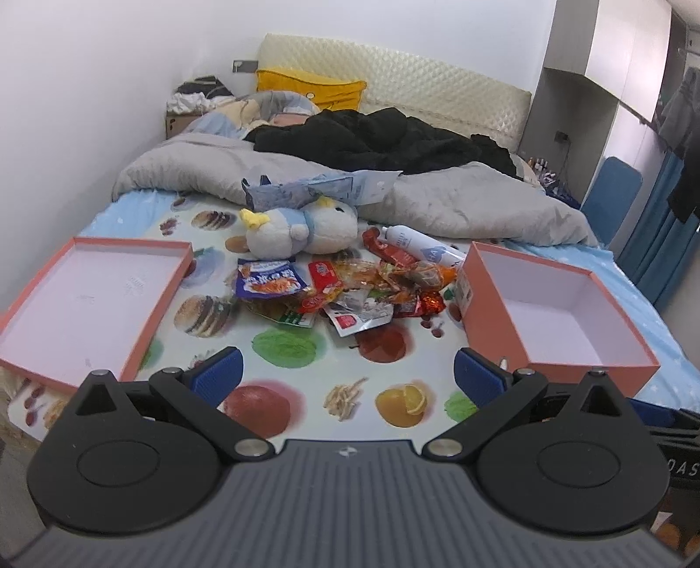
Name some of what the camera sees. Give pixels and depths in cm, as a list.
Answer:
- yellow pillow (306, 85): 169.9 cm
- plush penguin (302, 230): 59.0 cm
- blue-and-purple packet (268, 280): 53.3 cm
- white bottle (416, 243): 70.2 cm
- fruit-printed mat (306, 376): 42.9 cm
- deeper pink box (565, 315): 65.4 cm

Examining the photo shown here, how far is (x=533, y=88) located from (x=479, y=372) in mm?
2518

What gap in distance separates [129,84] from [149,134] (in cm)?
37.8

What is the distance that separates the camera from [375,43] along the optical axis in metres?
1.73

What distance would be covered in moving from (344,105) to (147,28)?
123.4cm

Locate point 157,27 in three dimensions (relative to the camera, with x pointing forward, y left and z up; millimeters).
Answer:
(1114, 1004, 1292)

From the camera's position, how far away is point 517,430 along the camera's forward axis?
61mm

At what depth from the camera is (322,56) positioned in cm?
170.4

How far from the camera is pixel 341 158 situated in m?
0.90

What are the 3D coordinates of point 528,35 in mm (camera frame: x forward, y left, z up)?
(1570, -1250, 1671)

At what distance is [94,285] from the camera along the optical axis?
18.38 inches

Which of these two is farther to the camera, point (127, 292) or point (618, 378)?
point (127, 292)

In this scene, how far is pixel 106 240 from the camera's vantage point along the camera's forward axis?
0.54m

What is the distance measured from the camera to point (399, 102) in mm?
1871

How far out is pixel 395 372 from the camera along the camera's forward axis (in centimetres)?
46.5

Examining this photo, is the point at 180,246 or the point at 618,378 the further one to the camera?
the point at 180,246

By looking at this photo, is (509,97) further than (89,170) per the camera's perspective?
Yes

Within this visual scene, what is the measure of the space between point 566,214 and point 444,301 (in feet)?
2.23
